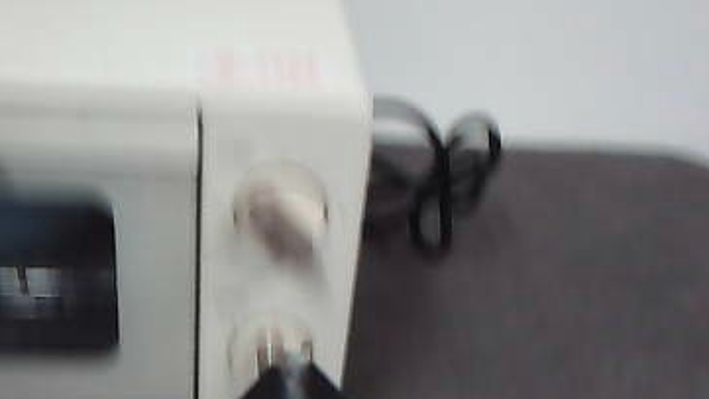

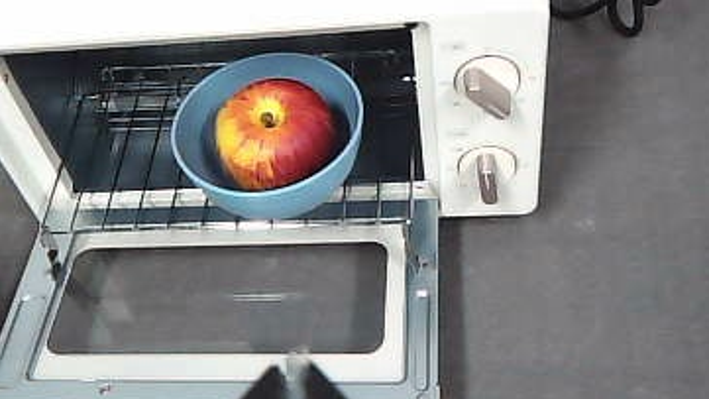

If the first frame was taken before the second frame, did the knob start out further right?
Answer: no
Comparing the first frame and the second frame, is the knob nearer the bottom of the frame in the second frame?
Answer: no
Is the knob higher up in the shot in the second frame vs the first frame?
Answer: yes
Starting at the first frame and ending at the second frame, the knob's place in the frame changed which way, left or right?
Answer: right
